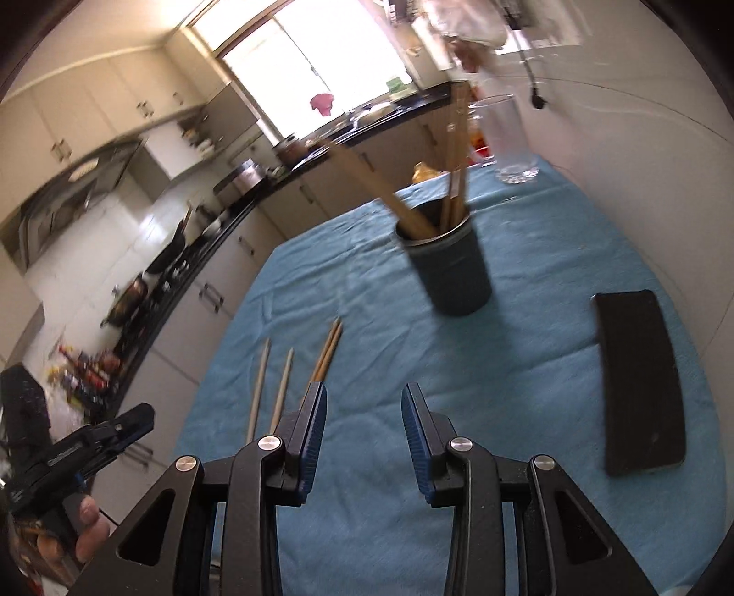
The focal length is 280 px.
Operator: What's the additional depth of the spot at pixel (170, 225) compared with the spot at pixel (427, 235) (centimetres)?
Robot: 129.1 cm
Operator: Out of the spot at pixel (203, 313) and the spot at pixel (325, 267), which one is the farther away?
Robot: The spot at pixel (203, 313)
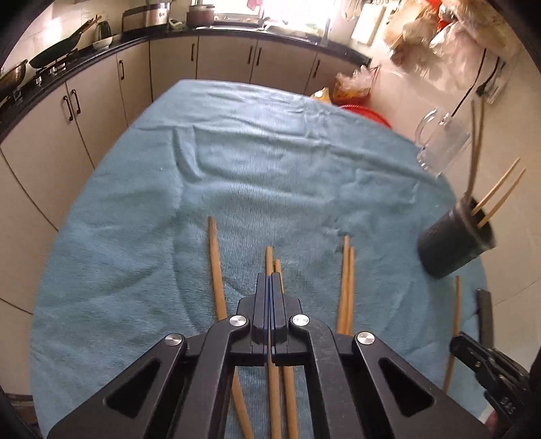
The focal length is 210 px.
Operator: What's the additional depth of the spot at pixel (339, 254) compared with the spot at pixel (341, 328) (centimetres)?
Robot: 4.5 cm
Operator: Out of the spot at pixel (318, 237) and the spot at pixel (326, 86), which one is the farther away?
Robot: The spot at pixel (326, 86)
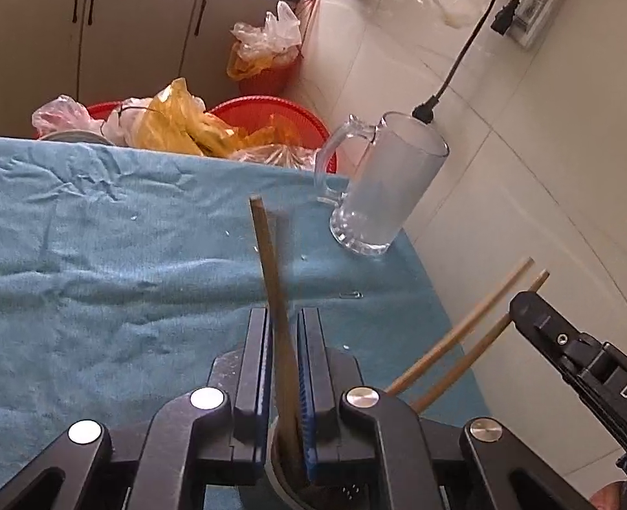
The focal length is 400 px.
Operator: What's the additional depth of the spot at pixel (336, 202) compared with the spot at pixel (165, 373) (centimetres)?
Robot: 22.3 cm
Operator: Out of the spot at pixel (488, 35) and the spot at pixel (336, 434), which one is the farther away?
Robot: The spot at pixel (488, 35)
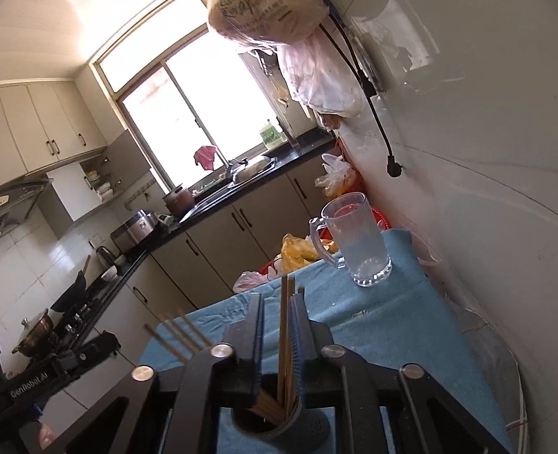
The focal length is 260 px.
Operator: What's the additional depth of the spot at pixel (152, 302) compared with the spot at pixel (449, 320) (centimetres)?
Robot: 116.8 cm
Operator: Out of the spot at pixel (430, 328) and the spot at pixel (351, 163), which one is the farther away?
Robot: The spot at pixel (351, 163)
